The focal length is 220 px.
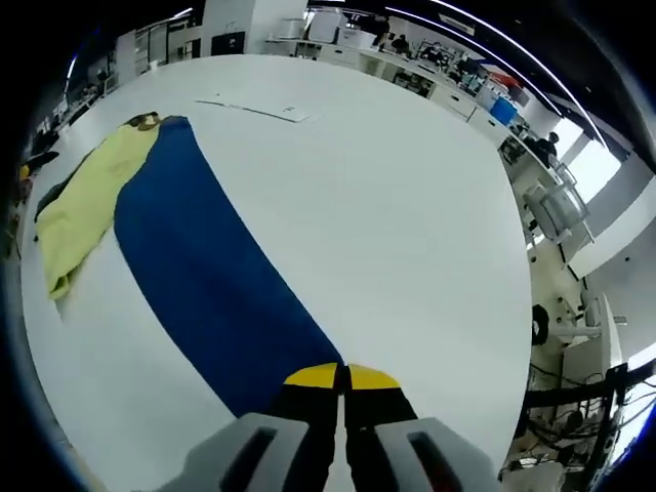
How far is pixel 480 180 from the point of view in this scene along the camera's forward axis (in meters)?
0.323

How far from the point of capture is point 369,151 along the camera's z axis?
0.871 ft

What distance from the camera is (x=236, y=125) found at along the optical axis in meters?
0.245

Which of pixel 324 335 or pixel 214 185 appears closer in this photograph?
pixel 324 335

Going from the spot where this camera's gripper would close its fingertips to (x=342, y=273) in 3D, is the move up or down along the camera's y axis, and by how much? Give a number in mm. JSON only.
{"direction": "up", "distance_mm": 47}

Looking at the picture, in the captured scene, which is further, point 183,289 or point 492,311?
point 492,311

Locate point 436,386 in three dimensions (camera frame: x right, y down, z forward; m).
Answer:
(0.075, 0.095, 0.133)

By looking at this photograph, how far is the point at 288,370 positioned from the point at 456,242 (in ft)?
0.705

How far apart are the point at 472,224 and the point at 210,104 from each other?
1.616 feet

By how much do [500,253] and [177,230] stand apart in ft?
1.224

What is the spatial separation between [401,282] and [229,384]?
15.4 centimetres

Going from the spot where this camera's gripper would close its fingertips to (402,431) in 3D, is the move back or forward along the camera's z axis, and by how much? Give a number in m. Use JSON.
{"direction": "back", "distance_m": 0.079}

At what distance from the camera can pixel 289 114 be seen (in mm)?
281

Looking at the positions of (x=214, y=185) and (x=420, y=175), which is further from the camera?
(x=420, y=175)

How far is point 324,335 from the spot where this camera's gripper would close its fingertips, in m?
0.024

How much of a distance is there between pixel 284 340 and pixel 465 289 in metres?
0.178

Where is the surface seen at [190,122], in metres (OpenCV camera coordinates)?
(-0.245, -0.232, 0.237)

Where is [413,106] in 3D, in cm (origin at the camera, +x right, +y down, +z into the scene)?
(20.2, -42.0, 44.4)

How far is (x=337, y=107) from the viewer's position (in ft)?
1.071

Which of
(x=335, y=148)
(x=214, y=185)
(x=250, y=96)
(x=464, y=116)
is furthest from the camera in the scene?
(x=464, y=116)

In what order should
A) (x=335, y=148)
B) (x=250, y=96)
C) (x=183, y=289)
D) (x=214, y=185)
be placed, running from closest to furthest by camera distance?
(x=183, y=289), (x=214, y=185), (x=335, y=148), (x=250, y=96)

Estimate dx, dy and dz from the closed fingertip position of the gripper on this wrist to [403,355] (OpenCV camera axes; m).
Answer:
(0.037, 0.013, 0.017)

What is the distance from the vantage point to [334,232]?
18.7cm

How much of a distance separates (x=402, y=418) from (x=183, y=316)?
0.474 feet

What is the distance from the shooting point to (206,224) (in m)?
0.159

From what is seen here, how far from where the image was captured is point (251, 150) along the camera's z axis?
0.222 metres

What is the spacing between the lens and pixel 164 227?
142mm
